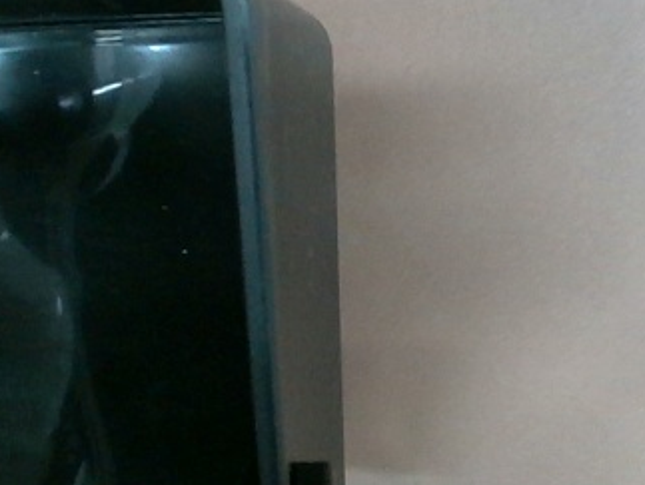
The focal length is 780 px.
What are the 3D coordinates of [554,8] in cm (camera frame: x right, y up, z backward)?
(6.7, 6.8, -22.0)

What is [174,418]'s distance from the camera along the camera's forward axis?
0.235 metres

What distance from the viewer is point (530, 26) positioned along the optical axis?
0.223 meters

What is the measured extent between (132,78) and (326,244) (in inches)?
3.08

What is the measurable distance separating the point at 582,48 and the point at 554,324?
0.086 m

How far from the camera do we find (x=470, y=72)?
0.231 metres

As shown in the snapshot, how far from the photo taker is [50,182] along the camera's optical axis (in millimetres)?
220

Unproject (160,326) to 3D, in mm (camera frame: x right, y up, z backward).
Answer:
(-47, -24, -227)

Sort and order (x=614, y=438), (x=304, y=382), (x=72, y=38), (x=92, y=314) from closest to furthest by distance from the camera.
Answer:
(x=304, y=382) → (x=72, y=38) → (x=92, y=314) → (x=614, y=438)

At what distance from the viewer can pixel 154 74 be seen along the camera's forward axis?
20.5cm

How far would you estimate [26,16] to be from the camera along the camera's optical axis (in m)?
0.189

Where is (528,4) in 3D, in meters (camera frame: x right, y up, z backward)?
(0.060, 0.069, -0.221)

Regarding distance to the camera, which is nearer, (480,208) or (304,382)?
(304,382)

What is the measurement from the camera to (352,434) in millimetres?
271

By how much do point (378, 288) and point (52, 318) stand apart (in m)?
0.102

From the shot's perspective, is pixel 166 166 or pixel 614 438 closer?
pixel 166 166

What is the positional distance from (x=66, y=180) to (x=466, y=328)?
0.132m

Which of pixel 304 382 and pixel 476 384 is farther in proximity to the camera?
pixel 476 384

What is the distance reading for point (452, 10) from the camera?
0.745 feet

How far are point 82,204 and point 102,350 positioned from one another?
45mm

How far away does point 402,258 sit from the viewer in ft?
0.825

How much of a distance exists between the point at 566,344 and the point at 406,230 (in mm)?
63

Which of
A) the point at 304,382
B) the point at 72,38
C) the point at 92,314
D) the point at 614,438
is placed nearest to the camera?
the point at 304,382
